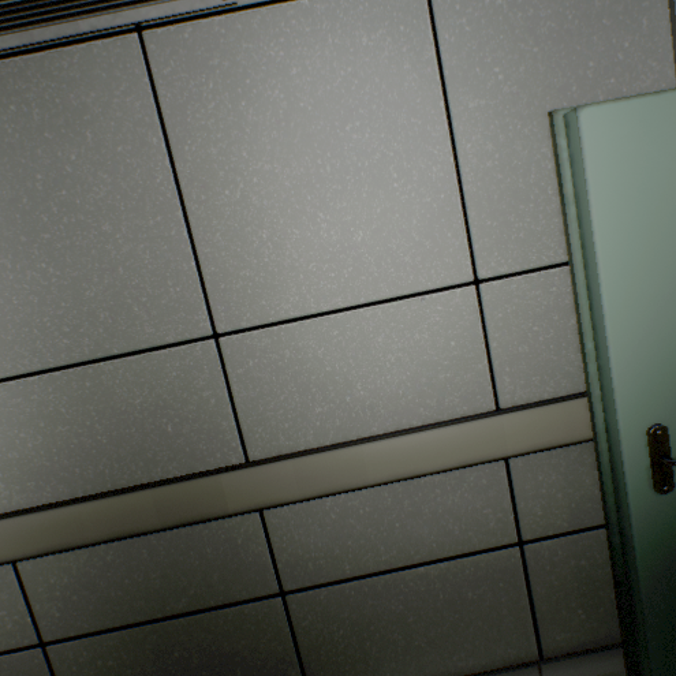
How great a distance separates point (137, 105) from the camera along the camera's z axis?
140 cm

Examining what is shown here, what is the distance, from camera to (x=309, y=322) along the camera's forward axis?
152cm

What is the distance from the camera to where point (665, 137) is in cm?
118

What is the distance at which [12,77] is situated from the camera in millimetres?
1386

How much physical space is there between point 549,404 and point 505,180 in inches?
31.0

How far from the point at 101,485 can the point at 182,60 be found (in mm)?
1473

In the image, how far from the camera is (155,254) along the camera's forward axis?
1.48m

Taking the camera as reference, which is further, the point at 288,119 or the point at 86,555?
the point at 86,555

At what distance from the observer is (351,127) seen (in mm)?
1399

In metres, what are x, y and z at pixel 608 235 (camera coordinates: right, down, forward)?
(0.78, -0.30, 1.22)

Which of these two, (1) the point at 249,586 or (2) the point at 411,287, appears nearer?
(2) the point at 411,287

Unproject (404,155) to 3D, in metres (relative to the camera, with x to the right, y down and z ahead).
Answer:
(0.22, -0.61, 1.41)

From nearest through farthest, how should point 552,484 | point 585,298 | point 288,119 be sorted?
point 585,298 < point 288,119 < point 552,484

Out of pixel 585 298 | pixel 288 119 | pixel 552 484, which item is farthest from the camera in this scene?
pixel 552 484

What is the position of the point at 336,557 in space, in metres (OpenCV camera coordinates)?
(0.00, 0.81, 1.68)

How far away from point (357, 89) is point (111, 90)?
2.58 feet

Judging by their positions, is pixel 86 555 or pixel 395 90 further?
pixel 86 555

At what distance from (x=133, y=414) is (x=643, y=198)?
1776mm

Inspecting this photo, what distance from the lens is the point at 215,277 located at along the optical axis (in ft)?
4.90

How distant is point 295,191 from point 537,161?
32.2 inches

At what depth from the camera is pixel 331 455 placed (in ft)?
5.08

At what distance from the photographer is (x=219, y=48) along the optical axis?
4.47 ft

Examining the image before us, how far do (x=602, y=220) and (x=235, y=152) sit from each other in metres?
1.15
